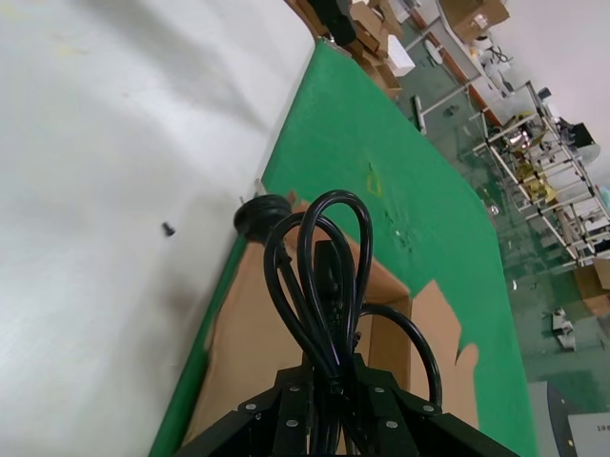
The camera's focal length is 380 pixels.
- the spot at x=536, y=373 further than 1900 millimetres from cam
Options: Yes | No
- Yes
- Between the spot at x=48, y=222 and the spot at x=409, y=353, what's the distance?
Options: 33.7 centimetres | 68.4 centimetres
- 33.7 centimetres
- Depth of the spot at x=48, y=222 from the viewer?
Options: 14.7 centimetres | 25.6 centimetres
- 25.6 centimetres
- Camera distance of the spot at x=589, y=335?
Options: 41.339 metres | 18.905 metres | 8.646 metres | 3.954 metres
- 3.954 metres
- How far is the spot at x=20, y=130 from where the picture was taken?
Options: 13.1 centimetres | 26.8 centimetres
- 26.8 centimetres
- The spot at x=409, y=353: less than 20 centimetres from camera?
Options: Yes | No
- No
